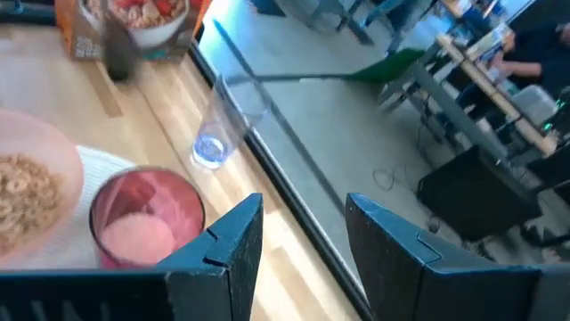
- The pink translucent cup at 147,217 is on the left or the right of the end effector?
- left
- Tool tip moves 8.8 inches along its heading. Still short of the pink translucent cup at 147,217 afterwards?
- no
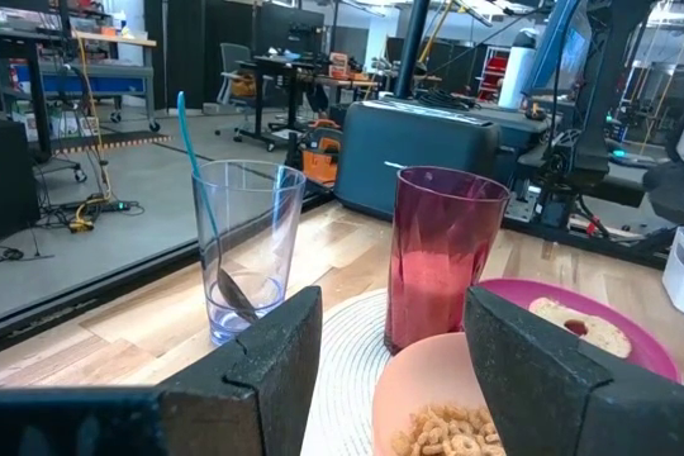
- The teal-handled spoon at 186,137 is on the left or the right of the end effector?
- left
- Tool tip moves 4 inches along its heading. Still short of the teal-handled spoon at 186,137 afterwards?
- yes
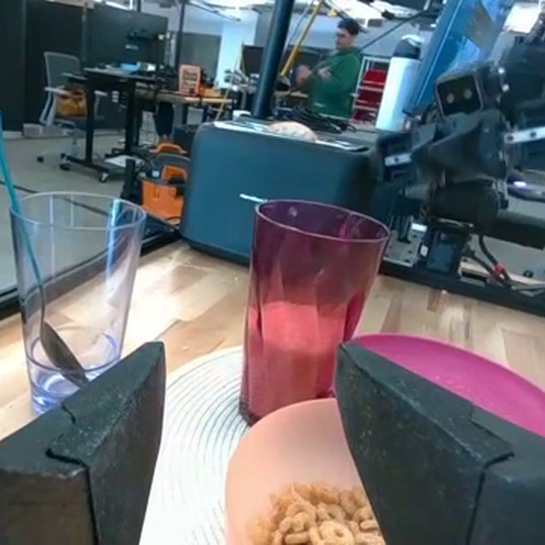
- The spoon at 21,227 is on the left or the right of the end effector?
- left
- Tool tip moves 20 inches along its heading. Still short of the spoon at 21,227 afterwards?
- no
